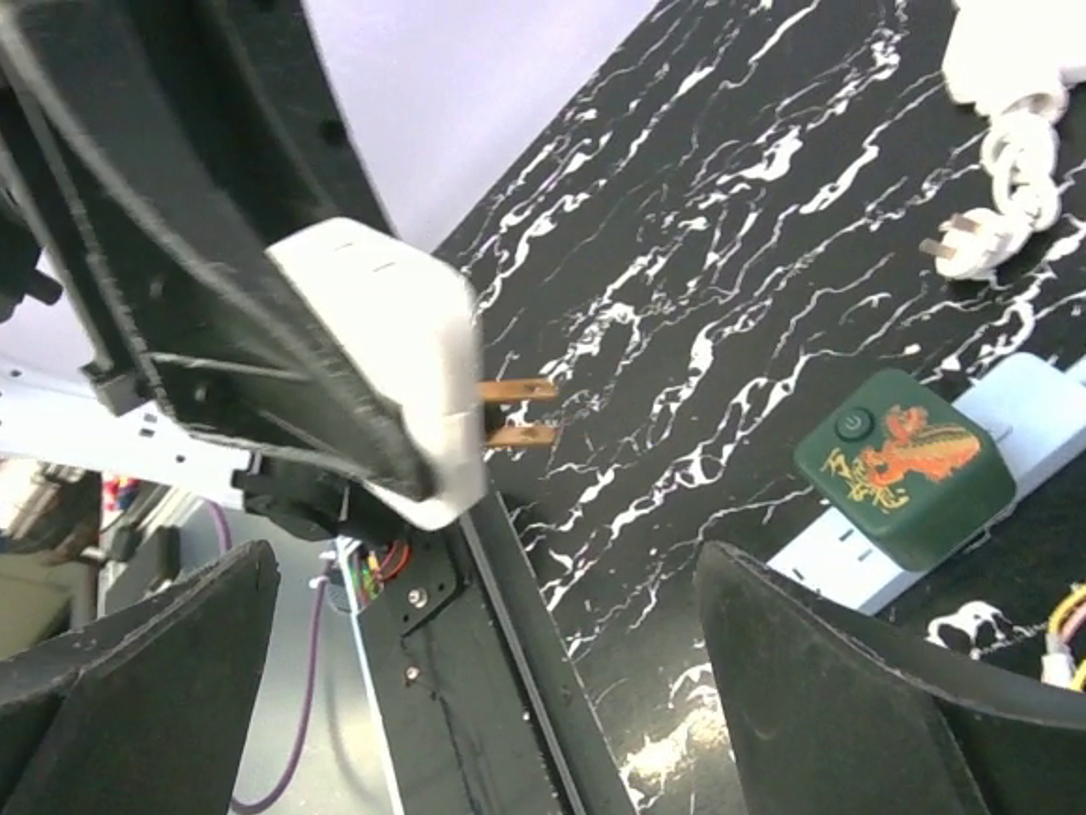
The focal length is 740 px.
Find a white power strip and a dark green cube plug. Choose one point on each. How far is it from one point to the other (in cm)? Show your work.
White power strip: pixel (1030, 403), depth ≈ 30.7 cm
Dark green cube plug: pixel (912, 473), depth ≈ 27.4 cm
Gap across the image ≈ 7.5 cm
Depth gap = 30.7 - 27.4 = 3.3 cm
Total distance = sqrt(gap across the image^2 + depth gap^2) = sqrt(7.5^2 + 3.3^2) = 8.2 cm
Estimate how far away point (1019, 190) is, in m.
0.350
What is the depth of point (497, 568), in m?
0.523
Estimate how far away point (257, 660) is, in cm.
13.5
